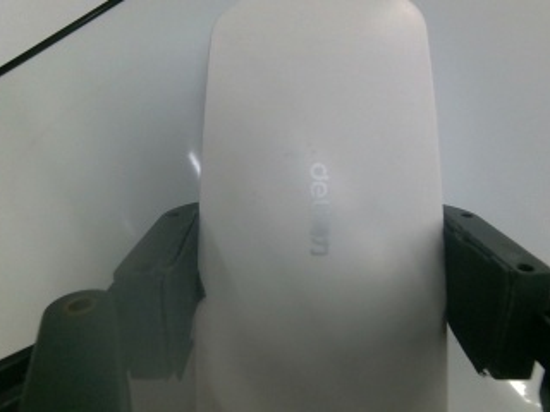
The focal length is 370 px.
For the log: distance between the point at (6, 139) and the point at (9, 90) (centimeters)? Approx. 1.8 cm.
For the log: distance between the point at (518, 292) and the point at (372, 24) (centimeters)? Approx. 7.3 cm.
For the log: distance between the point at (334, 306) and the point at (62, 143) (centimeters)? Approx. 10.6 cm.
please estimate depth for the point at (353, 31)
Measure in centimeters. Approx. 9.7 cm.
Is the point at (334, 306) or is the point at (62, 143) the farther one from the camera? The point at (62, 143).
